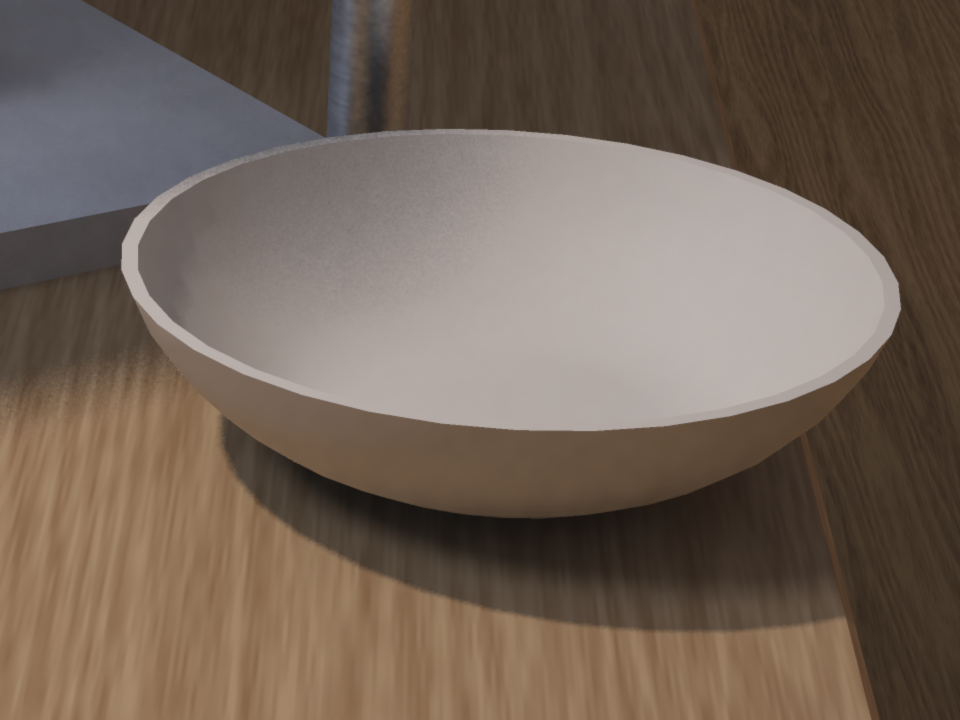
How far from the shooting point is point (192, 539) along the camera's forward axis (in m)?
0.560

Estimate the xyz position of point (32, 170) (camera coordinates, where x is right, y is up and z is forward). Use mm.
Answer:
(-98, 41, 686)

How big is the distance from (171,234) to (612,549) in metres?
0.110

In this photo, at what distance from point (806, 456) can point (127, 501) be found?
0.132 meters

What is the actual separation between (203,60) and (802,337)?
241mm

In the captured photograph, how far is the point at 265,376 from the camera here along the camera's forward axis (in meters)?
0.538

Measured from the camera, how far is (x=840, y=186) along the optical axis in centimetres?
245.2

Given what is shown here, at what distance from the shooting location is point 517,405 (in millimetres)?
610

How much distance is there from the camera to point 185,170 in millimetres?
691

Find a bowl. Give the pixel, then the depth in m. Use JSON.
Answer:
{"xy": [508, 314], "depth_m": 0.644}

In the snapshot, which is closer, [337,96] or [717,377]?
[717,377]

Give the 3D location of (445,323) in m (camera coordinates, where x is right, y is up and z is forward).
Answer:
(-0.007, 0.007, 0.640)

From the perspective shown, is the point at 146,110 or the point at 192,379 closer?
the point at 192,379

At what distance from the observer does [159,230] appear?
0.603 m

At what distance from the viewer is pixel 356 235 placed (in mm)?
645

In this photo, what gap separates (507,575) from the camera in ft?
1.819

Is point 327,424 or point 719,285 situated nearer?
point 327,424

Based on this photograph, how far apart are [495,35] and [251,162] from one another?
209 mm
